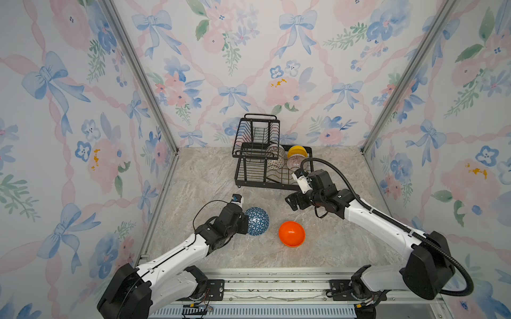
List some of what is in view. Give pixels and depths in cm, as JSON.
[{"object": "orange dotted patterned bowl", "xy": [278, 163], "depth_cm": 112.2}, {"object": "black wire dish rack", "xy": [262, 162], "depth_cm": 90.3}]
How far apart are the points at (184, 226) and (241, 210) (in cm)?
40.3
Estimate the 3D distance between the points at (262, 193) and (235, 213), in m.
0.405
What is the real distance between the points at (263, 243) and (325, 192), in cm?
39.2
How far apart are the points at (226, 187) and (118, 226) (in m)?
0.484
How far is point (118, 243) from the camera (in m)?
0.765
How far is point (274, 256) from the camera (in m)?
0.837
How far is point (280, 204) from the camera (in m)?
0.996
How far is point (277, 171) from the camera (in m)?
1.099
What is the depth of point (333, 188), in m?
0.646
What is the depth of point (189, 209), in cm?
97.3
